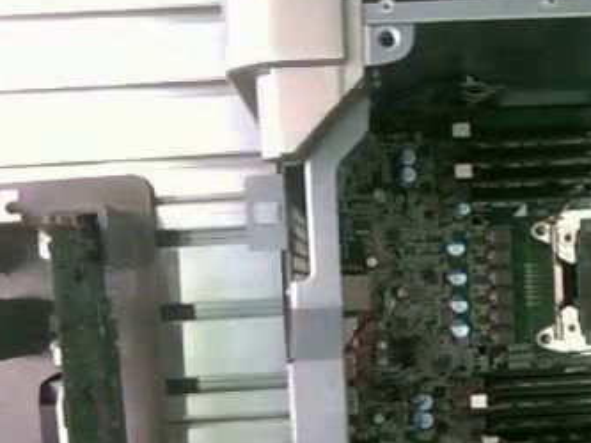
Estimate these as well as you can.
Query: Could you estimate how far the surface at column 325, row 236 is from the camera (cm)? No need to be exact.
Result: 23
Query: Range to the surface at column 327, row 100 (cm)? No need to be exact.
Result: 22
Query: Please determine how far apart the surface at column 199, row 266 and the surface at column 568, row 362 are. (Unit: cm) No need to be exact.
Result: 20
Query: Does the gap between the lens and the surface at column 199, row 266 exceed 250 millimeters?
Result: Yes.
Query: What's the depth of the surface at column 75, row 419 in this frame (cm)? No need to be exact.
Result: 30
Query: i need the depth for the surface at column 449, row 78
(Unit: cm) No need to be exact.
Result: 30
